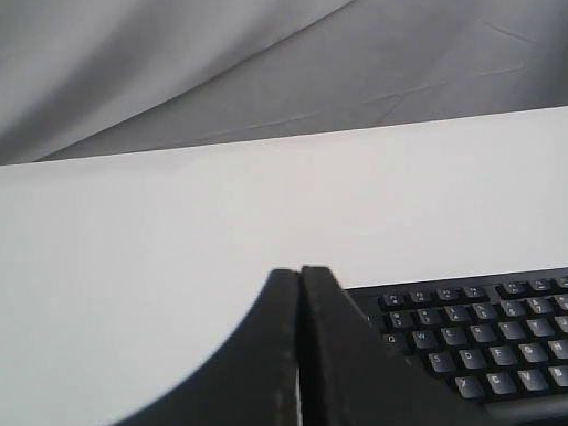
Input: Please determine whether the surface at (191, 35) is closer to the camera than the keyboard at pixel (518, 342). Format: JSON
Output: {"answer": false}
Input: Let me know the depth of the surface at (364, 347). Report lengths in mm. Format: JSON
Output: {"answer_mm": 84}
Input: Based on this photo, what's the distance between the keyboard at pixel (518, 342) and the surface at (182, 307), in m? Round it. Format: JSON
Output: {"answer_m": 0.24}
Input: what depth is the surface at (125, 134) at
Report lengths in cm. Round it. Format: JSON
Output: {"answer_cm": 97}
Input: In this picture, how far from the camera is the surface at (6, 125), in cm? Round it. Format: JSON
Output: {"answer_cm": 88}
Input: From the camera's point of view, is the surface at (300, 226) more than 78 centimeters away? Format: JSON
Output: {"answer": false}
